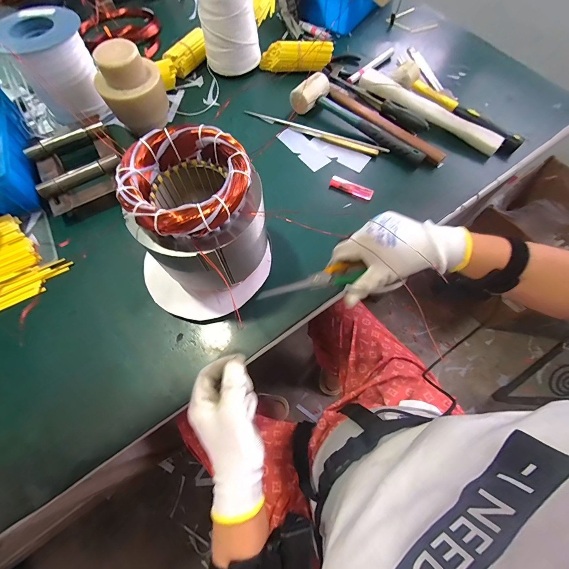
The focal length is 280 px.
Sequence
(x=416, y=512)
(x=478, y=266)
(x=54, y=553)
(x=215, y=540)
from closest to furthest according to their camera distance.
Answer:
1. (x=416, y=512)
2. (x=215, y=540)
3. (x=478, y=266)
4. (x=54, y=553)

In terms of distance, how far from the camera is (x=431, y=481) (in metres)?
0.229

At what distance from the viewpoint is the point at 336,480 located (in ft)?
1.215

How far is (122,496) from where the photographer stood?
98.9cm

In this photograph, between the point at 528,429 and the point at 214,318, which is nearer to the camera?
the point at 528,429

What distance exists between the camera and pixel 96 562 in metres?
0.944

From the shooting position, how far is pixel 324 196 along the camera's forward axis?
528mm

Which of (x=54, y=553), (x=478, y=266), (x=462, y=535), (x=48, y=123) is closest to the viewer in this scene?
(x=462, y=535)

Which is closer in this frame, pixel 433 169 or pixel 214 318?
pixel 214 318

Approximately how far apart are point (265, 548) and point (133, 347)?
0.291 m

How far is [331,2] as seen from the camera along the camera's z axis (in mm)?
651

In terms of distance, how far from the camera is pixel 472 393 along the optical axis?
44.66 inches

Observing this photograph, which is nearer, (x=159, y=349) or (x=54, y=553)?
(x=159, y=349)

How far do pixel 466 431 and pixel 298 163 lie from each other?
0.486 m

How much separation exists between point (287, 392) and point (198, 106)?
96.4 cm

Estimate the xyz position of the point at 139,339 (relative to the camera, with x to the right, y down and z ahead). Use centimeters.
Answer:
(-20.9, 7.9, 40.7)

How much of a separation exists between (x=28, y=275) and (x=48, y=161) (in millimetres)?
214

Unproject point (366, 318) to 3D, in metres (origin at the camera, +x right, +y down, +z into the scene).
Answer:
(0.195, 0.082, 0.670)

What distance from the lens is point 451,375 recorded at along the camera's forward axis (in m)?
1.147

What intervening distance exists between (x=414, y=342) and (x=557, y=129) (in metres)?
0.808

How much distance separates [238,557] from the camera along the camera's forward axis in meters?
0.269

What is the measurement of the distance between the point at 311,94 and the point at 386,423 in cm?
59.3

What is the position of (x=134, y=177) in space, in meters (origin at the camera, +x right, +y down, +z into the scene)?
(-0.156, -0.111, 0.292)
